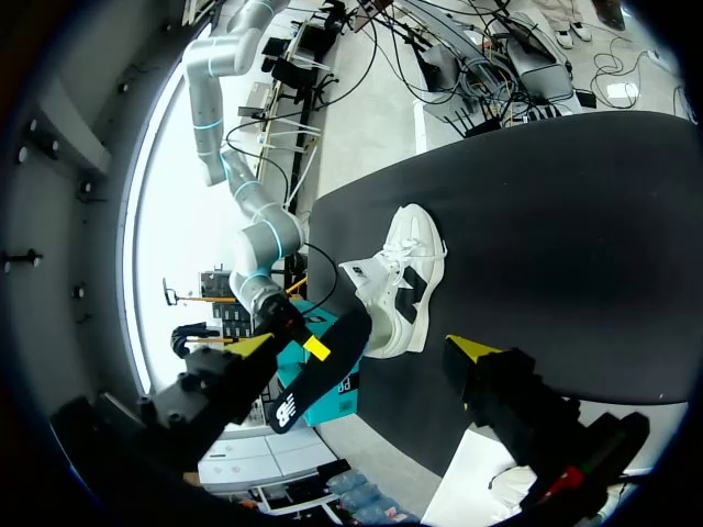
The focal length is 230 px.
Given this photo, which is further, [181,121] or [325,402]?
[181,121]

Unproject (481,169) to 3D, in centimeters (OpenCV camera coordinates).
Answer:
(20.7, -14.7, 32.3)

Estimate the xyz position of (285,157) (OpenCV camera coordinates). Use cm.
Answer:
(-114.2, -160.3, 331.3)

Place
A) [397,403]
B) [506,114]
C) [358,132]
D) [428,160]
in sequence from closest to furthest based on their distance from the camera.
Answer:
[428,160] → [397,403] → [506,114] → [358,132]

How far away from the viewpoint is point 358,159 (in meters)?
2.048

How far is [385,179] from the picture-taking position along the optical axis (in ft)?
1.764

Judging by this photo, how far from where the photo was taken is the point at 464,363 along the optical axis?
0.254 ft

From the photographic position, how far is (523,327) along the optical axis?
259 mm

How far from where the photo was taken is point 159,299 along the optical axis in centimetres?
231.7

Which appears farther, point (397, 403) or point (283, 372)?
point (283, 372)

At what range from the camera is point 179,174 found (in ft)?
7.778

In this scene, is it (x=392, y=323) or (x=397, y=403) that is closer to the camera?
(x=392, y=323)

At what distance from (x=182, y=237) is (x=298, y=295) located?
1.821m

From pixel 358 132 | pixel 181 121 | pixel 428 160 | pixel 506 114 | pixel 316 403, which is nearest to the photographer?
pixel 428 160

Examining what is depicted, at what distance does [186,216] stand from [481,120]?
11.039 feet

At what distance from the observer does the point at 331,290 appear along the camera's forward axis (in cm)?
74.6

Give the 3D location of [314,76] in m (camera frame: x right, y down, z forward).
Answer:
(-0.651, -2.807, 2.711)

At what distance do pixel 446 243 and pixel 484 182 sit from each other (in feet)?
0.417

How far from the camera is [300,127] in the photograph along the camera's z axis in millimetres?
3019

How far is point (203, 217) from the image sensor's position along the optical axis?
263.8 cm

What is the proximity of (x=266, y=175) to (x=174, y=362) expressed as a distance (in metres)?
3.263

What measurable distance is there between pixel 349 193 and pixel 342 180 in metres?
1.731

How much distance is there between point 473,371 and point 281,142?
3911 mm
